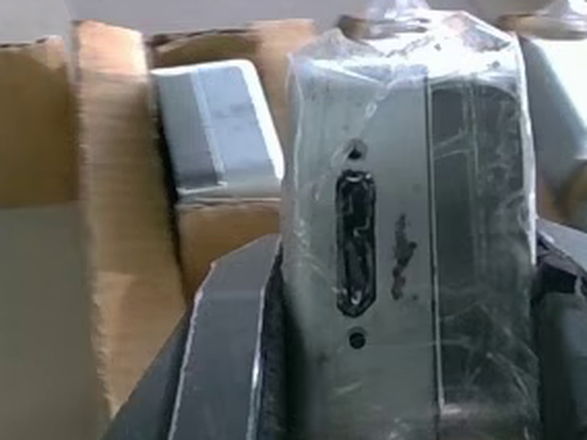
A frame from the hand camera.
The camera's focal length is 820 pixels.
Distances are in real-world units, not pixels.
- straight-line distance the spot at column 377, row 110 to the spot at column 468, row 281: 1.9cm
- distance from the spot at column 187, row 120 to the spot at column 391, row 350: 10.4cm
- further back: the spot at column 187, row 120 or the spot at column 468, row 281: the spot at column 187, row 120
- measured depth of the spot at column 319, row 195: 8.1cm
